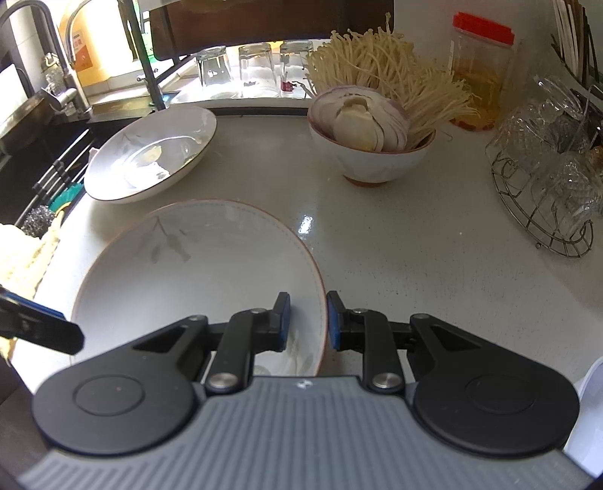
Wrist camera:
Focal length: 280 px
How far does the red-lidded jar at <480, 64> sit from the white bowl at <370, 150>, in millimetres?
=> Estimated: 263 millimetres.
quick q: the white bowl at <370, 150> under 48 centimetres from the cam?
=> Yes
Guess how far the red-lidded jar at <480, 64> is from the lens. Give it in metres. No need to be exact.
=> Depth: 0.27 metres.
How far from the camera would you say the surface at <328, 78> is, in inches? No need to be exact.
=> 9 inches from the camera.
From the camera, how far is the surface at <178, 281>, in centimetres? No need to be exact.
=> Maybe 19 centimetres.
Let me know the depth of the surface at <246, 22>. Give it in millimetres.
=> 311 millimetres or so.
